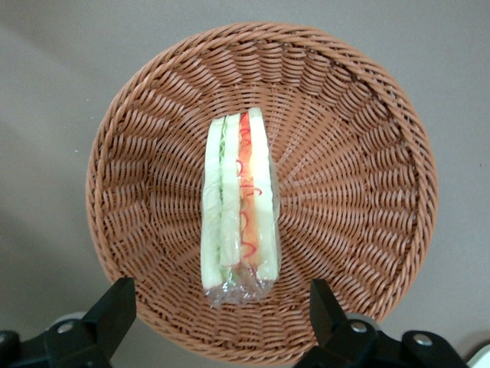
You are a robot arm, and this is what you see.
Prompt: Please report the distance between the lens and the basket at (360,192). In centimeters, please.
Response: 28.3 cm

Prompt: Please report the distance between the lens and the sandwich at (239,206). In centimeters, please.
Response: 20.2 cm

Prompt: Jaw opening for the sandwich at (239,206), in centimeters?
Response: 5.4 cm

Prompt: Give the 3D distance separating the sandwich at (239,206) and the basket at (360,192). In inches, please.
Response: 5.5 in

